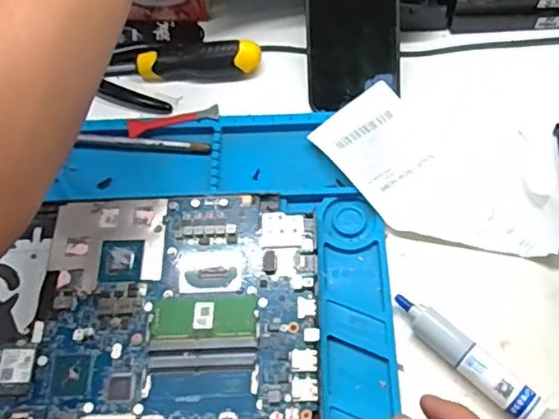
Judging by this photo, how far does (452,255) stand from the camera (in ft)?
1.395

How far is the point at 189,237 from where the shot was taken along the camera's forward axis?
1.386 feet

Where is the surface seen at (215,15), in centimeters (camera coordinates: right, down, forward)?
(-6.0, -18.5, 56.6)

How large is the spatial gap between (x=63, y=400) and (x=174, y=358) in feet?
0.238

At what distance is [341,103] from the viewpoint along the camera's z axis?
1.558ft

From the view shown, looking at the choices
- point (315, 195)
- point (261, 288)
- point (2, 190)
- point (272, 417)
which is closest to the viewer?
point (2, 190)

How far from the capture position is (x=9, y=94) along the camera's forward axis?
303 millimetres

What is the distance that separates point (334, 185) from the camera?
45.5cm

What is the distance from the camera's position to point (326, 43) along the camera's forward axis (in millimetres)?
471

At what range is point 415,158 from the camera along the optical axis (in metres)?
0.454

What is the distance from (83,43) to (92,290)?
0.165m

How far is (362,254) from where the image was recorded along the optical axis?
42.5cm

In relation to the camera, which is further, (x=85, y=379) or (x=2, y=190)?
(x=85, y=379)

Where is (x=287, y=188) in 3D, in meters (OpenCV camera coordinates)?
(0.007, -0.016, 0.459)

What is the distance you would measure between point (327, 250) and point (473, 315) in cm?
11.1

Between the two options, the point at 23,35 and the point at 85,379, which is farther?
the point at 85,379

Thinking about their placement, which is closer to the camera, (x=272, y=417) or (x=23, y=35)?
(x=23, y=35)

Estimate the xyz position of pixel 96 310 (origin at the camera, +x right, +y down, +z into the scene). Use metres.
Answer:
(-0.122, 0.068, 0.406)

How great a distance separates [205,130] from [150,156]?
4.9 centimetres

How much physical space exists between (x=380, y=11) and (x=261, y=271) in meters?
0.228

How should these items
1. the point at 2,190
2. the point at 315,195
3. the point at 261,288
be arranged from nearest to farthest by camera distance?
the point at 2,190, the point at 261,288, the point at 315,195

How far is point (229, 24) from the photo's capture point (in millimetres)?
554

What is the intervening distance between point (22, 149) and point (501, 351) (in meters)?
0.315
